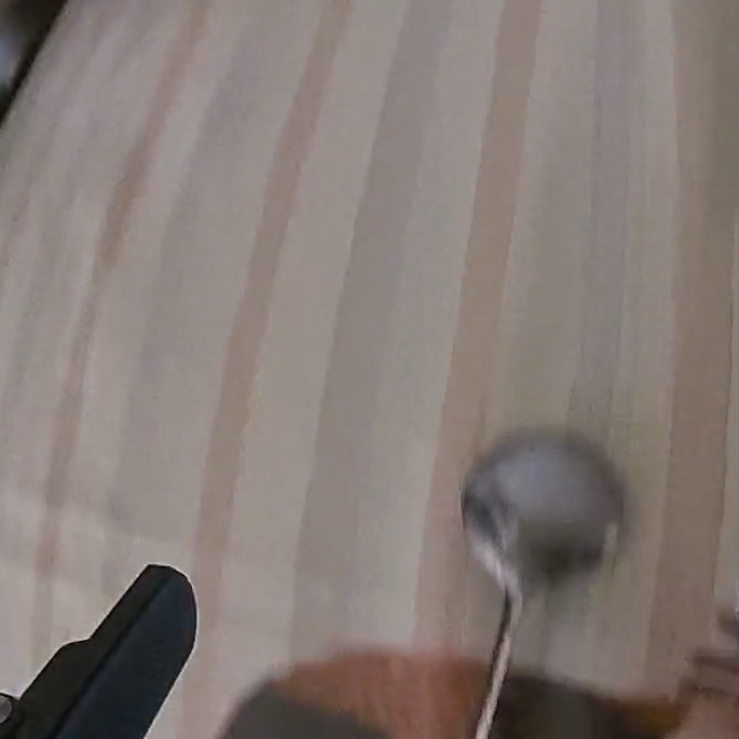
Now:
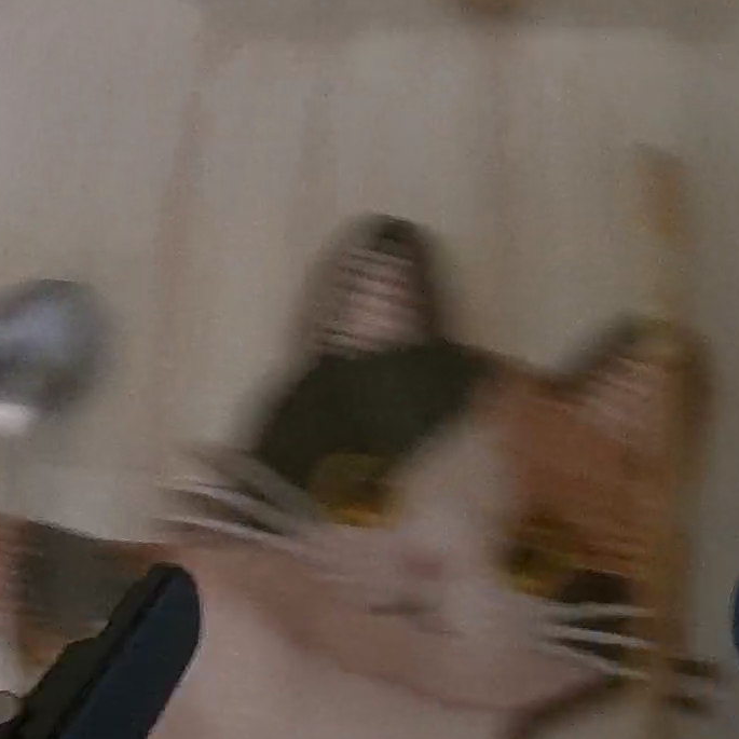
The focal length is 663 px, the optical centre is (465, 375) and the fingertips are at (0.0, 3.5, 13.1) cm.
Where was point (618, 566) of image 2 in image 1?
out of view
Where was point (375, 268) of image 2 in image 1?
out of view
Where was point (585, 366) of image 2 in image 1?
out of view
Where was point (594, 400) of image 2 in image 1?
out of view
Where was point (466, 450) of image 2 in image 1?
out of view
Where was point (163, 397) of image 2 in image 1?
[681, 568]
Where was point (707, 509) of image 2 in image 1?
out of view
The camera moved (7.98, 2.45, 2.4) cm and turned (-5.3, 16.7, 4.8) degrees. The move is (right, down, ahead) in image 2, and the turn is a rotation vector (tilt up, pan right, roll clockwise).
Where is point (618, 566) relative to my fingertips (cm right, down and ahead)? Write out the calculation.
In image 1: out of view, so can't triangulate
Estimated depth ≈ 13.6 cm
Right of the camera ≈ 3.3 cm
Down from the camera ≈ 4.1 cm
Offset = (right, down, depth) − fingertips = (3.3, 4.1, 13.6) − (0.0, 3.5, 13.1) = (3.3, 0.6, 0.5) cm
Is that point where the fingertips would close? maybe
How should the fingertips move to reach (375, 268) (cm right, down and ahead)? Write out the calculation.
In image 1: out of view, so can't triangulate
Estimated depth ≈ 14.3 cm
Right of the camera = (x − centre x) × depth / focal length = (375 − 465) × 14.3 / 663 = -1.9 cm
Down from the camera = (y − centre y) × depth / focal length = (268 − 375) × 14.3 / 663 = -2.3 cm
Offset = (right, down, depth) − fingertips = (-1.9, -2.3, 14.3) − (0.0, 3.5, 13.1) = (-1.9, -5.8, 1.2) cm
Is that point where the fingertips would close? no
